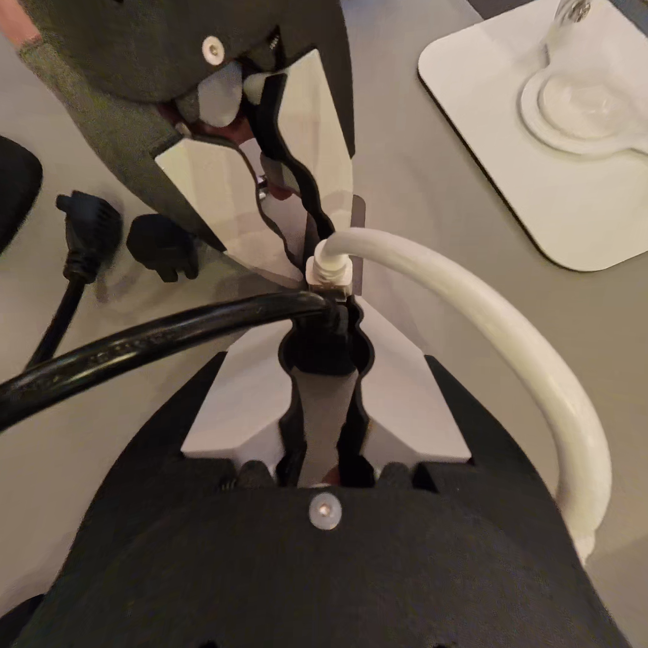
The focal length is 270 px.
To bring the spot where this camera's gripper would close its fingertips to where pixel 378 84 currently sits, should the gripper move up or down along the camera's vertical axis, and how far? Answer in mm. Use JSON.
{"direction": "up", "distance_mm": 187}

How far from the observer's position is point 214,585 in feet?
0.135

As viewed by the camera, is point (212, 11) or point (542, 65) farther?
point (542, 65)

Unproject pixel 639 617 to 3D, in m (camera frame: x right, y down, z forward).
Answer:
(0.158, 0.148, 0.137)

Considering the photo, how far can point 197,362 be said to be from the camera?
0.188m

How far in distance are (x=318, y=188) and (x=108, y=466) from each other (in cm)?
21.3

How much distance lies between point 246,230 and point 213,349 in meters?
0.101

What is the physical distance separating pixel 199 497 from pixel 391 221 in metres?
0.197

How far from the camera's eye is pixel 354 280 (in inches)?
7.41

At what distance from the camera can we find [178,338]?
2.44 inches

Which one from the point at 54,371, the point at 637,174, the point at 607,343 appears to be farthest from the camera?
the point at 637,174

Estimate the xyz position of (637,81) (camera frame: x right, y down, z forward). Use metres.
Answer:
(0.235, -0.182, 0.204)

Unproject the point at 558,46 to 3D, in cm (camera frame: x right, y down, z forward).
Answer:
(18.4, -21.8, 21.4)

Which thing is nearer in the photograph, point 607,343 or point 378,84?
point 607,343

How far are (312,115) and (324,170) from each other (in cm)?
2.0

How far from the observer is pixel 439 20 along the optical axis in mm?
240

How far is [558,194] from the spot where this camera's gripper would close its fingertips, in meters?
0.184

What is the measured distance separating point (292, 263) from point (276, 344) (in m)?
0.058

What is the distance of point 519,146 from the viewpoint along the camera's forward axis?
201 mm

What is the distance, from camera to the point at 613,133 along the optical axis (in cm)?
19.1

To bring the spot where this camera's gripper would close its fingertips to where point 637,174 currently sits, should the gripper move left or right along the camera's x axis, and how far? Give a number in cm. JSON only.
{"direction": "right", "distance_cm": 21.7}

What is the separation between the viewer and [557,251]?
7.12 inches

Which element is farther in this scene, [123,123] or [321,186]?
[321,186]

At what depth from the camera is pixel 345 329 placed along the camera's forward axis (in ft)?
0.445

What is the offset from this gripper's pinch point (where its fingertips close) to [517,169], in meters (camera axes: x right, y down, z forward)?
(0.140, -0.098, 0.045)

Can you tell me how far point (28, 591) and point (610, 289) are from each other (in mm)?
405

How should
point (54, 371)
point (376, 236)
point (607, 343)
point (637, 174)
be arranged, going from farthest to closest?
point (637, 174)
point (607, 343)
point (376, 236)
point (54, 371)
